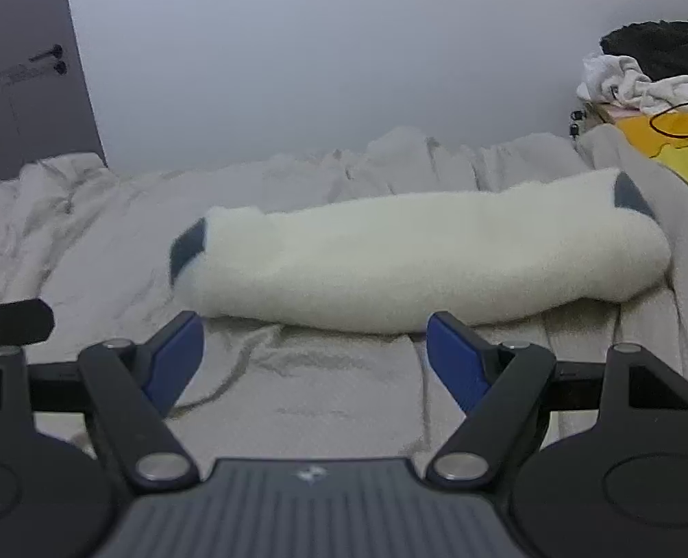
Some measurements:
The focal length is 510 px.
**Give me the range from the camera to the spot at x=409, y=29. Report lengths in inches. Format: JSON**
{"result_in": 48}

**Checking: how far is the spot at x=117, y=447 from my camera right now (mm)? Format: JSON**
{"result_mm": 63}

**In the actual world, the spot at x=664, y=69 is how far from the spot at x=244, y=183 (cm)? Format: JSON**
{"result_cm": 91}

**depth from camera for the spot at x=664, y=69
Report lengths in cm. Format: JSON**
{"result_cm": 87}

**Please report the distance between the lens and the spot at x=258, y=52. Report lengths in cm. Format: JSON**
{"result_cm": 137}

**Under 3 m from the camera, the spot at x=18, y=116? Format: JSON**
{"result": true}

